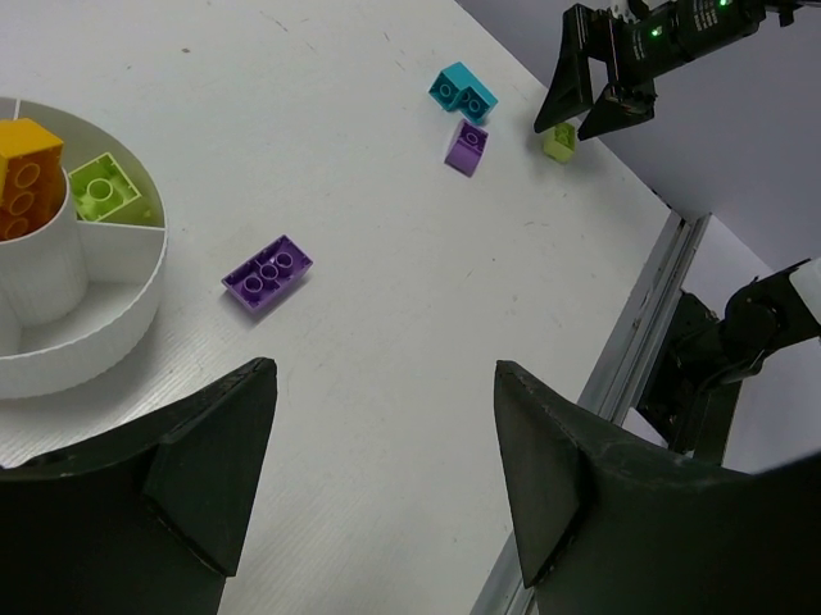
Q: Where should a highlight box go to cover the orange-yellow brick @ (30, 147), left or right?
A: Left.
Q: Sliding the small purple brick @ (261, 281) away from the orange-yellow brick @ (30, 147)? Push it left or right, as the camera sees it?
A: Right.
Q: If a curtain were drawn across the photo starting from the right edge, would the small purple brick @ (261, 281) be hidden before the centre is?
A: No.
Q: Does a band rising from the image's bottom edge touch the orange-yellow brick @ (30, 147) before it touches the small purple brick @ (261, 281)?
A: No.
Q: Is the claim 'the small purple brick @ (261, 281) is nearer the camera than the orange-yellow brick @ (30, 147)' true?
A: No.
